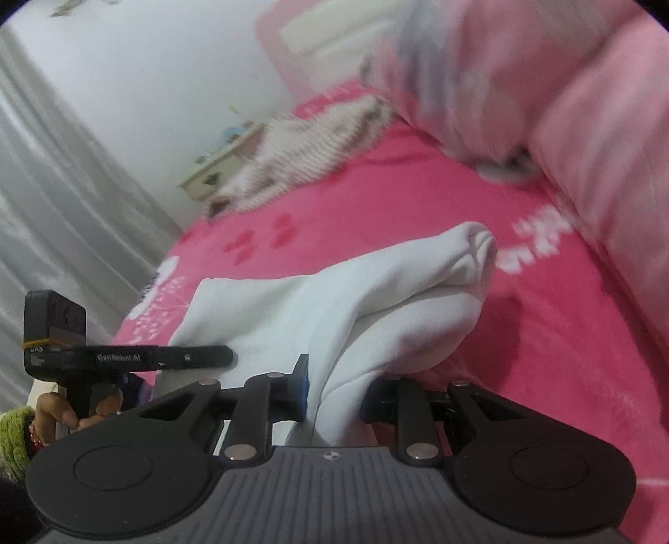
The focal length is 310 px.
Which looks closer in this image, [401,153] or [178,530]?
[178,530]

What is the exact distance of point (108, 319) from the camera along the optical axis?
121.0cm

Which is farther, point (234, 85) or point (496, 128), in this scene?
point (234, 85)

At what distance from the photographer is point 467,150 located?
0.313 m

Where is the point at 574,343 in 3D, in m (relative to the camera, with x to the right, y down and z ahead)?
(0.145, 0.036, 0.145)

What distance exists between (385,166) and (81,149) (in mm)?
1575

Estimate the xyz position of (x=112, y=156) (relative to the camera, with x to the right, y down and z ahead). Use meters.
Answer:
(-1.164, -0.667, 1.258)

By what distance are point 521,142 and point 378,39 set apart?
3.528 ft

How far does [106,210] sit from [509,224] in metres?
1.624

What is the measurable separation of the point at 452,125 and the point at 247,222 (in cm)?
43.8

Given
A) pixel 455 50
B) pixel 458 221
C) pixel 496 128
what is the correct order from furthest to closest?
pixel 458 221 > pixel 496 128 > pixel 455 50

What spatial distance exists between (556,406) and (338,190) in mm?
420

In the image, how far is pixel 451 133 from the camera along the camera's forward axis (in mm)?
307

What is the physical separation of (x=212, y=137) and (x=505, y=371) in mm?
1782

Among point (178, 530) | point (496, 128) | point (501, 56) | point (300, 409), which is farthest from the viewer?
point (496, 128)

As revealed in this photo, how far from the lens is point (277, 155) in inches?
24.52

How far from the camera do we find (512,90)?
169 millimetres

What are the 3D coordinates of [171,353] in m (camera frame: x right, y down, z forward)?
(-0.121, 0.053, 0.209)

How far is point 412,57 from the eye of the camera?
0.853 feet

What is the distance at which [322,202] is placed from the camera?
477 millimetres

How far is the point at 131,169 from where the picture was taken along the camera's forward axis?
1.367m

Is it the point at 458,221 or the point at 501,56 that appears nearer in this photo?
the point at 501,56

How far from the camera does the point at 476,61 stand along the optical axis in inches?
7.02
